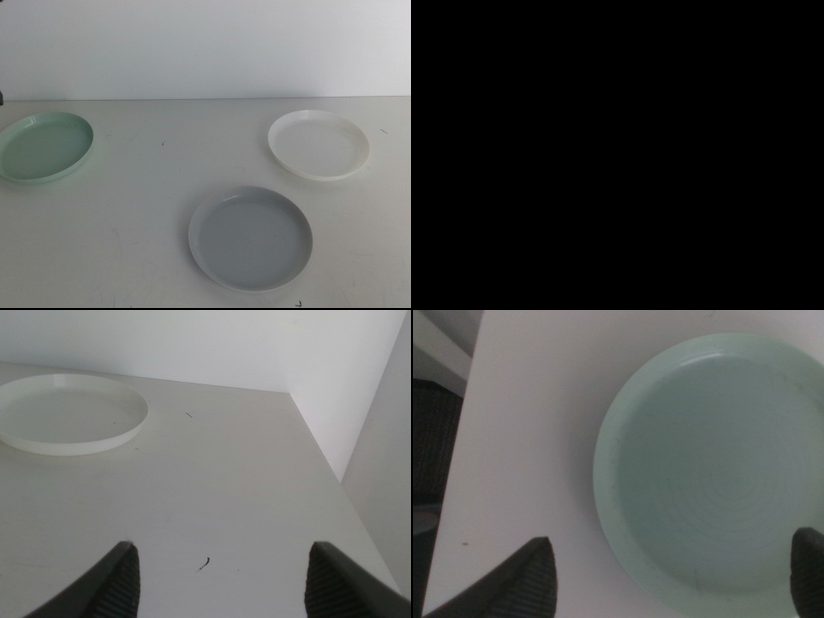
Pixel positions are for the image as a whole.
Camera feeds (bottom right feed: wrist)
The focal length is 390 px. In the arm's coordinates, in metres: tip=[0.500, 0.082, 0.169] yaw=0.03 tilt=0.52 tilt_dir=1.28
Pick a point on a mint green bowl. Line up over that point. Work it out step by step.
Mint green bowl: pixel (737, 464)
Where the gripper would land: (634, 537)
Error right in the picture ≈ 0.072 m
Error up in the picture ≈ 0.048 m
Picture right, in the arm's axes = (cos(yaw), sin(yaw)) = (cos(0.03), sin(0.03)) = (1.000, 0.030)
Picture up, in the arm's axes = (-sin(yaw), cos(yaw)) = (-0.030, 1.000)
Move = error right × picture right + error up × picture up = 0.072 × (1.000, 0.030) + 0.048 × (-0.030, 1.000) = (0.071, 0.050) m
Target = tip + move = (0.500, 0.082) + (0.071, 0.050) = (0.571, 0.132) m
Distance to move = √(0.071² + 0.050²) = 0.087 m
Lined up already (within 0.02 m)? 0.087 ≥ 0.02, so no
